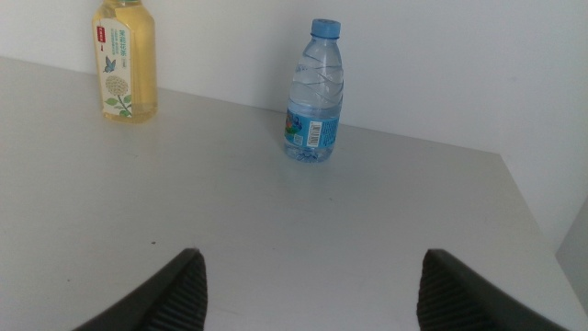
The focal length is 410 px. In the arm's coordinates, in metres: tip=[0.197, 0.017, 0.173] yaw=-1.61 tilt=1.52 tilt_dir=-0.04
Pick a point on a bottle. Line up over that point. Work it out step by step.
Bottle: at (315, 100)
Where the gripper would land: below the image
Gap right in the image ~ 0.023 m
Gap up in the image ~ 0.379 m
Image right, in the arm's axes = (cos(yaw), sin(yaw)) = (cos(-1.61), sin(-1.61)) = (-0.039, -0.999)
Image up, in the arm's axes = (-sin(yaw), cos(yaw)) = (0.999, -0.039)
Move = gap right * image right + gap up * image up = 0.023 * (-0.039, -0.999) + 0.379 * (0.999, -0.039) = (0.378, -0.038) m
New position = tip + move = (0.197, 0.017) + (0.378, -0.038) = (0.575, -0.021) m
Distance to move = sqrt(0.378**2 + (-0.038)**2) = 0.380 m
Lined up already (within 0.02 m)? 0.380 >= 0.02, so no
